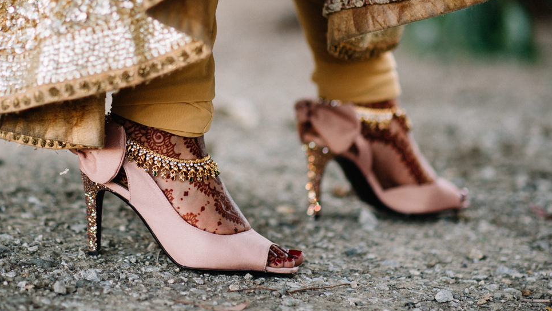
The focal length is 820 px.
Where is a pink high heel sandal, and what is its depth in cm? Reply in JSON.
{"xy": [159, 210], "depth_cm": 76.7}
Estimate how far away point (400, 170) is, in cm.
98.1
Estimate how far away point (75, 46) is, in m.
0.687
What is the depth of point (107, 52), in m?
0.681
